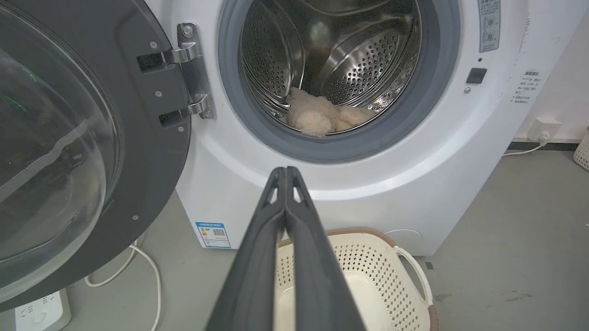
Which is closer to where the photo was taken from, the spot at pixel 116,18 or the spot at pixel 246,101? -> the spot at pixel 116,18
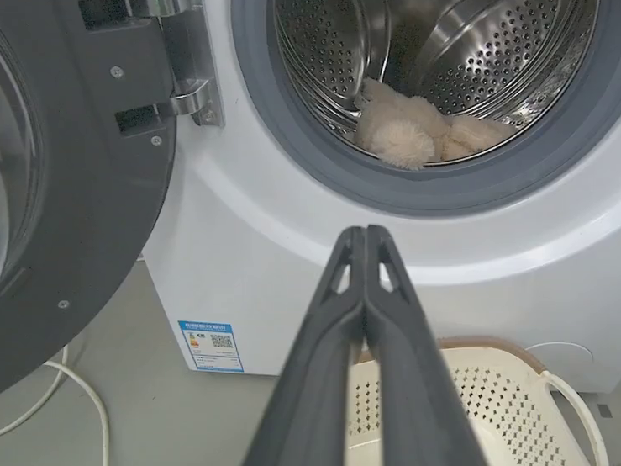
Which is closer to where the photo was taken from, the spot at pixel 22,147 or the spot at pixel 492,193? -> the spot at pixel 22,147
